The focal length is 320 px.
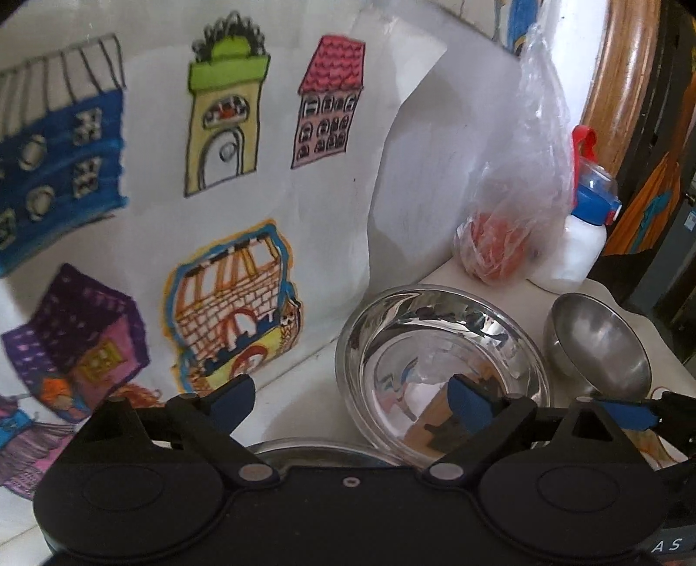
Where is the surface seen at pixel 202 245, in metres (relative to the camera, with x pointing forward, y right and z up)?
(0.121, -0.060, 0.022)

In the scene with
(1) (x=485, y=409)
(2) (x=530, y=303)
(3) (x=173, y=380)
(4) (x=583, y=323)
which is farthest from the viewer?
(2) (x=530, y=303)

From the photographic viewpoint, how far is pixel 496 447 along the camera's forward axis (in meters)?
0.066

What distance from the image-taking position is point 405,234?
252 millimetres

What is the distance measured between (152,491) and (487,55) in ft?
1.005

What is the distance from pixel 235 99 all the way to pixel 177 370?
0.123m

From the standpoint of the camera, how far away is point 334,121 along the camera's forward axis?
5.30 inches

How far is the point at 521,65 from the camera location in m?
0.202

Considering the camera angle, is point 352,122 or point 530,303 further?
point 530,303

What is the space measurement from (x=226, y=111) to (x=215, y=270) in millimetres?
68

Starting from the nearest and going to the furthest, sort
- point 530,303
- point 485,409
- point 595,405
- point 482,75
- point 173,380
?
point 595,405
point 485,409
point 173,380
point 482,75
point 530,303

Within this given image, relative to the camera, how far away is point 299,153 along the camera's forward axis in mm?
132

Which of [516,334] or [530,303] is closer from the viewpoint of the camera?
[516,334]

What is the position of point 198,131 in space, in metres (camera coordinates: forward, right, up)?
(0.091, -0.052, 0.057)

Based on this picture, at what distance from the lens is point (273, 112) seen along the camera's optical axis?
10.8 cm

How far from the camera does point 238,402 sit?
119mm

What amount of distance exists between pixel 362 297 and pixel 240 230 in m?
0.118

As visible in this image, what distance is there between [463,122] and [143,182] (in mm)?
230

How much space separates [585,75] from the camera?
0.262 metres

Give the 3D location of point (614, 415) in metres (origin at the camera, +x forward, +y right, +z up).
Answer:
(0.071, 0.081, -0.036)

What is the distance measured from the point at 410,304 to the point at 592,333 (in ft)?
0.658

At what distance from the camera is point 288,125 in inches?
4.63

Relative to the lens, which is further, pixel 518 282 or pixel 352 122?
pixel 518 282
